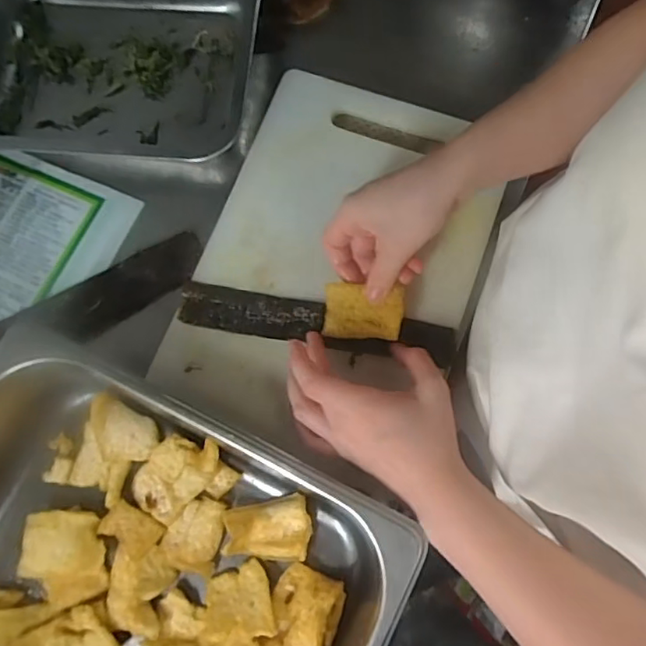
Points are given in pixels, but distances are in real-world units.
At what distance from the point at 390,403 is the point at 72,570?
25.2 centimetres

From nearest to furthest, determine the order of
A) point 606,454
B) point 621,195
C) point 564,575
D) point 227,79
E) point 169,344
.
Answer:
point 621,195 → point 606,454 → point 564,575 → point 169,344 → point 227,79

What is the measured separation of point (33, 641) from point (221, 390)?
0.205 metres

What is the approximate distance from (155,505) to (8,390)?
130 millimetres

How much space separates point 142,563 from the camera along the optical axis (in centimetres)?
42.6

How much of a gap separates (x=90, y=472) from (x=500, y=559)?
11.93 inches

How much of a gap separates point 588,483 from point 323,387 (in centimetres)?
16.8

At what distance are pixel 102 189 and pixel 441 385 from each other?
337 millimetres

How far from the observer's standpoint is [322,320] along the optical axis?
0.437 metres

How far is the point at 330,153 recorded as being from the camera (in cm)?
46.6

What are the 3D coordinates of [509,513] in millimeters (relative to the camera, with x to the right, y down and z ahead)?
(114, 116, 339)

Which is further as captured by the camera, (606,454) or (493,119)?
(493,119)

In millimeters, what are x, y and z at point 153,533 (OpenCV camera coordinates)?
(-121, 151, 432)

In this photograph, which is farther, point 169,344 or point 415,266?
point 169,344

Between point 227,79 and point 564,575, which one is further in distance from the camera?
point 227,79

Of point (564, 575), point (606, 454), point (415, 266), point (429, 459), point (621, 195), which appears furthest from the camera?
point (415, 266)

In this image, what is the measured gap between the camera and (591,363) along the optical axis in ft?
0.844

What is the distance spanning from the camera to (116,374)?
401 millimetres

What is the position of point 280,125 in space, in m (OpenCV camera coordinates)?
(-0.036, -0.170, 0.472)

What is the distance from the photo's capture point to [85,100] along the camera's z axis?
513 millimetres

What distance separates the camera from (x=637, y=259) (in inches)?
8.12

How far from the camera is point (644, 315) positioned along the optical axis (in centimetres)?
21.0

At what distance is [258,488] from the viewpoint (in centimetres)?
43.7
